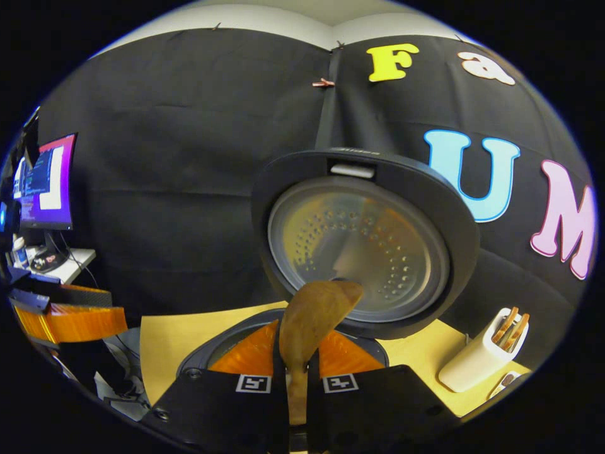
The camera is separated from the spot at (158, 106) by 550 millimeters.
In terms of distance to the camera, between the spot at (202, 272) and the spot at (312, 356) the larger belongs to the spot at (202, 272).
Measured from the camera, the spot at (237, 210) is 898 millimeters away.
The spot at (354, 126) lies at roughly 864 millimeters from the camera.
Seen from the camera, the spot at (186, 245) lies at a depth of 814 millimeters.
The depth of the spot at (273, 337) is 101 millimeters.
